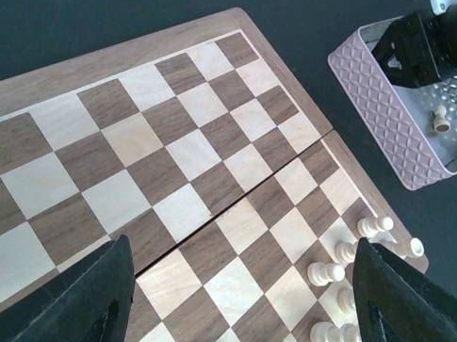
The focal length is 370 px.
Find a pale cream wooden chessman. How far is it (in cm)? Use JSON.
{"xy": [441, 122], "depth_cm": 42.5}
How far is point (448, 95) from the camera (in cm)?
47.1
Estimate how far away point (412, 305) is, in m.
0.064
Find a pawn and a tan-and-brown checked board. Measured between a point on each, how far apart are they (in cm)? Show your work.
Pawn: at (321, 273), depth: about 24.9 cm
Tan-and-brown checked board: at (135, 138), depth: about 24.5 cm
Difference in the image plane: about 15.4 cm
Depth difference = 24.9 - 24.5 = 0.4 cm
Straight-line distance = sqrt(difference in the image plane^2 + depth difference^2) = sqrt(15.4^2 + 0.4^2) = 15.4 cm
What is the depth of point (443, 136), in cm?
43.9
